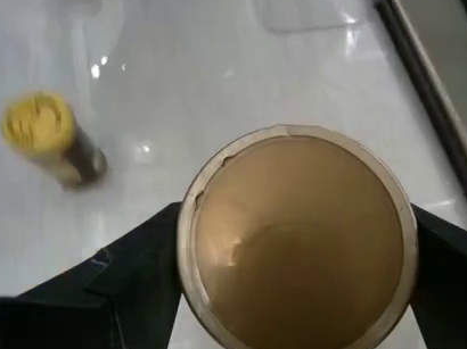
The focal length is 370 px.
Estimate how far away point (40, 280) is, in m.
0.335
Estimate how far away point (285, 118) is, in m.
0.426
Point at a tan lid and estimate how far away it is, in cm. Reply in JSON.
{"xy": [295, 242], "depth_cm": 9.1}
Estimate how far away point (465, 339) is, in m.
0.074
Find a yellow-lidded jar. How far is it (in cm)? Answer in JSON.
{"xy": [51, 136], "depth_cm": 27.2}
